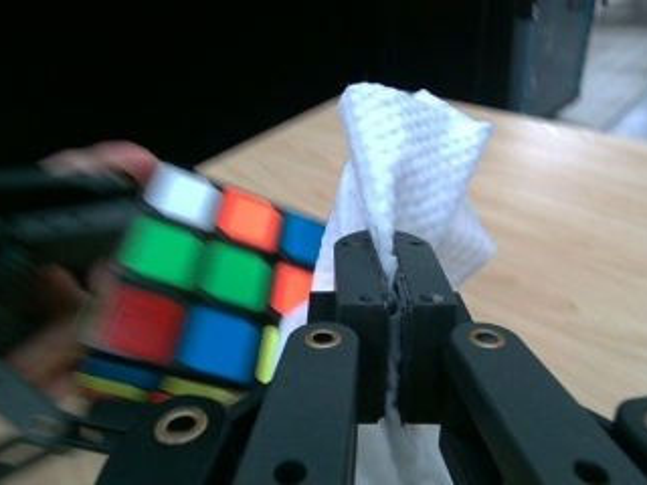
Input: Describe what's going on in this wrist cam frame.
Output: A black two-finger gripper is pinching a crumpled, textured white wipe above a light wood tabletop. To the left, a hand appears to be holding a colorful puzzle cube, which is blurred. The background behind the table is mostly dark.
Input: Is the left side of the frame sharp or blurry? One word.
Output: Blurry
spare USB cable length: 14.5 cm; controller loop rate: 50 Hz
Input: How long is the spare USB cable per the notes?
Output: 14.5 cm
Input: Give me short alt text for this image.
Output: A black robotic gripper holds a white textured wipe beside a colorful puzzle cube at a wooden table.
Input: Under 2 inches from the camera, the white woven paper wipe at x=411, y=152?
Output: no
